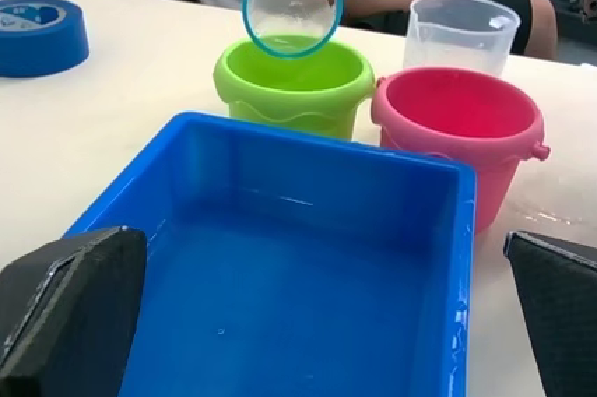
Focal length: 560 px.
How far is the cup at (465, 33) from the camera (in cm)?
39.8
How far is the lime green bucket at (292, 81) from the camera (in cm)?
37.1
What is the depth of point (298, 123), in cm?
35.3
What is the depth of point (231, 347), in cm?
27.6
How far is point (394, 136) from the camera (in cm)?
33.8
